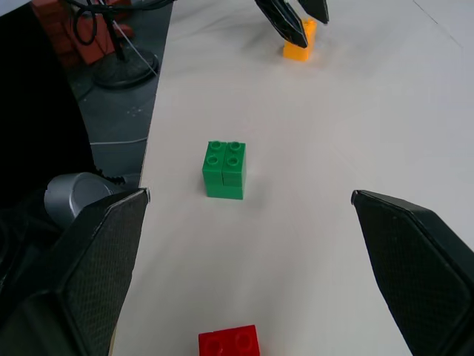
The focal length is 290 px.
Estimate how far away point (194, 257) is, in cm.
20.9
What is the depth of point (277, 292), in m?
0.19
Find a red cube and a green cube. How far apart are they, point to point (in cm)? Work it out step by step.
Red cube: pixel (230, 342), depth ≈ 13.7 cm
Green cube: pixel (224, 170), depth ≈ 20.9 cm
Gap across the image ≈ 8.3 cm
Depth gap = 20.9 - 13.7 = 7.2 cm
Distance = √(gap across the image² + depth gap²) = √(8.3² + 7.2²) = 11.0 cm
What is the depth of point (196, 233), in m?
0.22
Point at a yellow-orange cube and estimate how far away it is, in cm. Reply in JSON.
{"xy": [296, 51], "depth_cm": 34.1}
